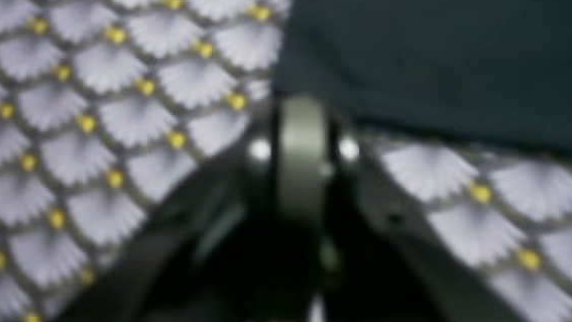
Query: Give me the depth of the surface at (x=126, y=23). Give it in millimetres. Tell me briefly.
Result: The range from the camera to the surface at (x=126, y=23) is 236 mm.
Query: depth from camera for the surface at (x=383, y=96)
Give it in millimetres. Tell me briefly.
Result: In this image, the depth of the surface at (x=383, y=96) is roughly 215 mm.
Query: depth from camera for the surface at (x=441, y=73)
Give it in millimetres. Tell me briefly.
Result: The distance from the camera to the surface at (x=441, y=73) is 215 mm.
Query: Depth to the surface at (x=148, y=206), please. Give it in millimetres. Tell me briefly.
Result: The surface at (x=148, y=206) sits 214 mm from the camera.
Query: Can you tell how far the surface at (x=136, y=18) is from the camera (millimetres)? Tell me briefly.
Result: The range from the camera to the surface at (x=136, y=18) is 236 mm.
Query: How far are the surface at (x=148, y=206) and the surface at (x=126, y=23) from each other (millimetres)? Tell me briefly.
Result: The 3D distance between the surface at (x=148, y=206) and the surface at (x=126, y=23) comes to 81 mm.
Query: What's the as-the-crow-flies distance from the surface at (x=136, y=18) to the surface at (x=441, y=73) (millimetres)? Tell me briefly.
Result: Measured in 3D, the distance from the surface at (x=136, y=18) to the surface at (x=441, y=73) is 129 mm.
